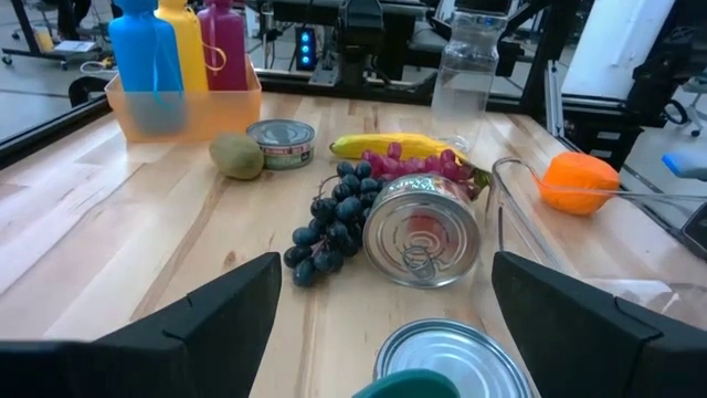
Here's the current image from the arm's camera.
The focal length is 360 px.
**Question:** Determine whether the kiwi at pixel [239, 157] is narrower than 100 millimetres.
(A) No
(B) Yes
**Answer:** (B) Yes

**Question:** Which of the dark grapes at pixel [330, 221] and the banana at pixel [418, 145] is at the front, depth-wise?
(A) the dark grapes
(B) the banana
**Answer:** (A) the dark grapes

**Question:** Planning a pinch grasp on the flat tin at pixel [281, 143]: how wide is it?
(A) 180 millimetres
(B) 106 millimetres
(C) 63 millimetres
(D) 37 millimetres
**Answer:** (C) 63 millimetres

**Question:** Which is at a greater distance from the camera, the orange tray at pixel [181, 105] or the kiwi at pixel [239, 157]?
(A) the orange tray
(B) the kiwi
**Answer:** (A) the orange tray

